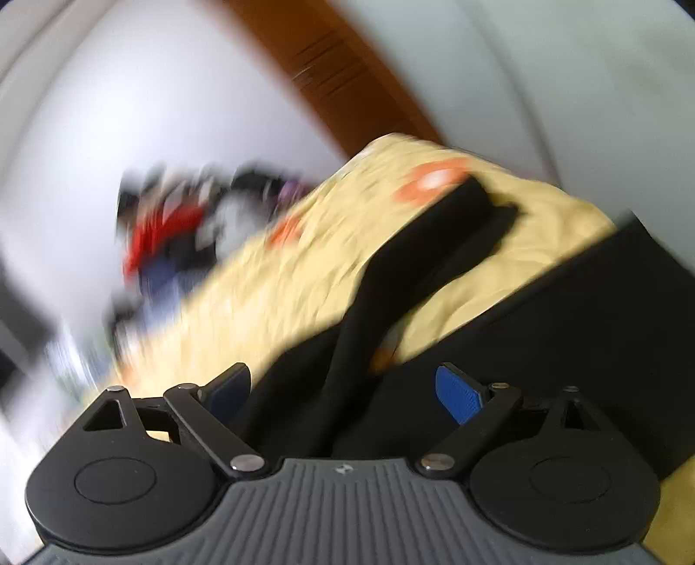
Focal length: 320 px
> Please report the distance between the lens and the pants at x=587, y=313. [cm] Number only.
12.3
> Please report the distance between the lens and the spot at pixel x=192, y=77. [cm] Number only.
183.1
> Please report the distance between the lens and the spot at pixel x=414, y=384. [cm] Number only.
17.1
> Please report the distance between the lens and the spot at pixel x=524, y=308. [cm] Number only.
15.4
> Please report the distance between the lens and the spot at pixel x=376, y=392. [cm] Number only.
19.0
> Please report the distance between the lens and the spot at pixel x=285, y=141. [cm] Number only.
220.2
